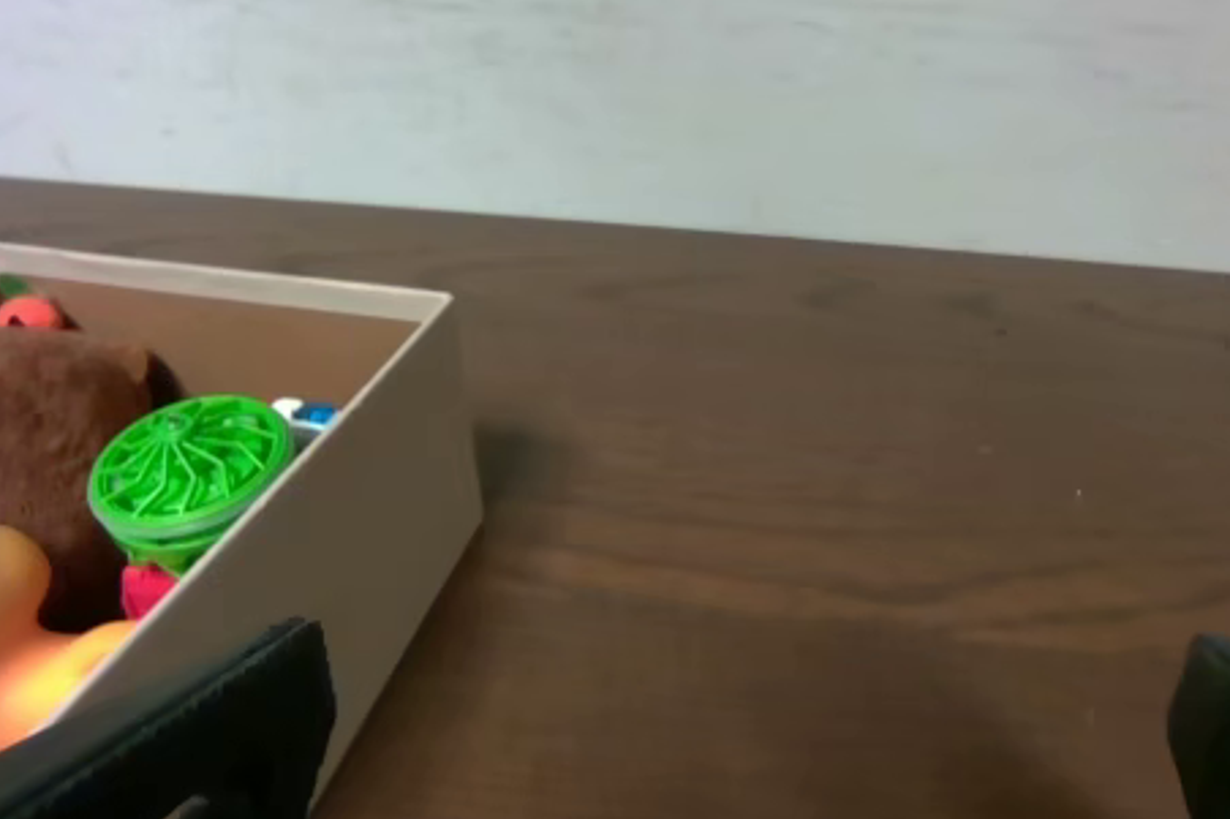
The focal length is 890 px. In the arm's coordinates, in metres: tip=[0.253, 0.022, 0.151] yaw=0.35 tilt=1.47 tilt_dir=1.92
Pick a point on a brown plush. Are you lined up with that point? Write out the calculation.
Brown plush: pixel (4, 404)
Spot straight below the gripper: below the image
Error right in the image ≈ -0.219 m
Error up in the image ≈ 0.155 m
Image right, in the arm's axes = (cos(yaw), sin(yaw)) = (cos(0.35), sin(0.35)) = (0.939, 0.343)
Image up, in the arm's axes = (-sin(yaw), cos(yaw)) = (-0.343, 0.939)
Move = error right × image right + error up × image up = -0.219 × (0.939, 0.343) + 0.155 × (-0.343, 0.939) = (-0.259, 0.070) m
Target = tip + move = (0.253, 0.022) + (-0.259, 0.070) = (-0.006, 0.092) m
Length of the move = √((-0.259)² + 0.070²) = 0.268 m
Lined up (within 0.02 m)? 0.268 ≥ 0.02, so no
